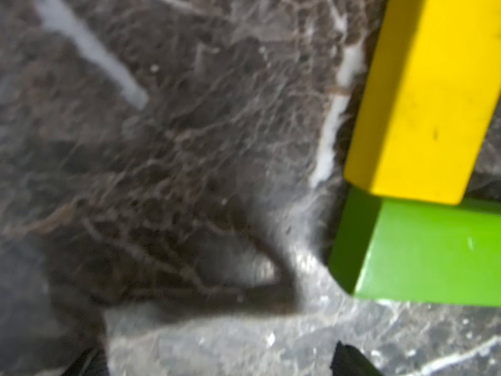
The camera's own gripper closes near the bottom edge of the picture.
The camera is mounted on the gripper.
Horizontal alignment with the green block at (x=410, y=251) requires moving which way, left or right? right
Teleop question: on the wrist feed, do I drive up or down to aim at the green block at (x=410, y=251)? up
